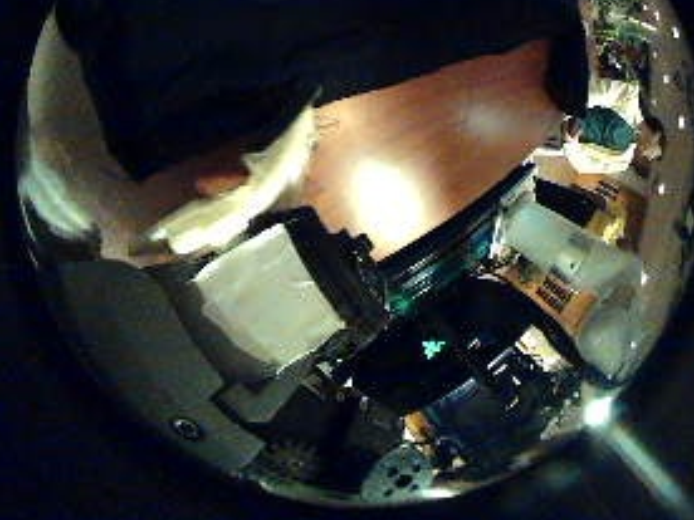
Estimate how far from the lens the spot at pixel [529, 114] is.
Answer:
7.7 cm
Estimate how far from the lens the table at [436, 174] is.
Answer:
8.7 cm
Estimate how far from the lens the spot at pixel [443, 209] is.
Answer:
11.1 cm
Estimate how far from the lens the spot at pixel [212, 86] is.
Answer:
3.4 cm
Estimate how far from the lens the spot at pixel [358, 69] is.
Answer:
4.0 cm
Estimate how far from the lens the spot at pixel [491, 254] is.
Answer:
33.4 cm
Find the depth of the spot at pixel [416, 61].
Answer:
4.1 cm
